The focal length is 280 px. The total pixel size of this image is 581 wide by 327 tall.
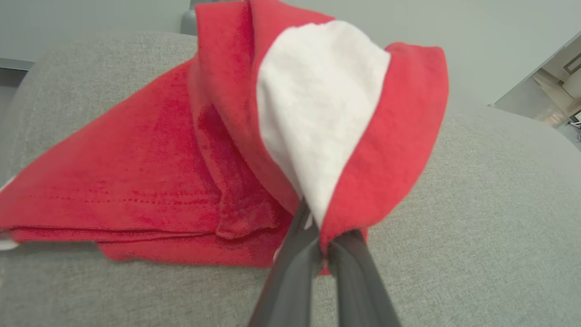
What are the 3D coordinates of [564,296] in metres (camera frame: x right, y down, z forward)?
(0.249, 0.121, 0.221)

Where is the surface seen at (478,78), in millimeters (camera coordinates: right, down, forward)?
(568, -259, 797)

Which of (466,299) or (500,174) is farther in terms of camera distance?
(500,174)

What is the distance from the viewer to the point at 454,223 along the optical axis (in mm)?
218

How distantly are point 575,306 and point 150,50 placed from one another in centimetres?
43.1

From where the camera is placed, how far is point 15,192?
12.0cm

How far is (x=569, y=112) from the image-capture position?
8.830 ft

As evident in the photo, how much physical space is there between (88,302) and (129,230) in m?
0.036

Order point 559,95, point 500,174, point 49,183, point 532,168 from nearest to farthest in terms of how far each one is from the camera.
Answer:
point 49,183 < point 500,174 < point 532,168 < point 559,95

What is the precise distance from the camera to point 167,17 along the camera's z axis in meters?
0.482

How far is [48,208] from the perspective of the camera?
117mm

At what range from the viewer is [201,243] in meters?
0.131

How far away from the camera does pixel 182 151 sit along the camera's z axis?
138 millimetres

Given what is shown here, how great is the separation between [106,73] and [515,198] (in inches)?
15.62

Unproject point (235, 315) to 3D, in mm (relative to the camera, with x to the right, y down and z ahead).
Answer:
(-25, 71, 129)

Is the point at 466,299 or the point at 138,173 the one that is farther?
the point at 466,299

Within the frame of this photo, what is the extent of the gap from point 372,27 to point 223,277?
601 millimetres

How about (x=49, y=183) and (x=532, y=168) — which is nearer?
(x=49, y=183)

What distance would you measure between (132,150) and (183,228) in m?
0.044

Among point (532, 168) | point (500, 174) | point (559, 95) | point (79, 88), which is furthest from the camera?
point (559, 95)

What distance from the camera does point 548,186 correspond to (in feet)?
1.120

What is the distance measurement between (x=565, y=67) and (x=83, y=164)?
438.0 cm

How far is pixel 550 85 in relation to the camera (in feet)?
9.338
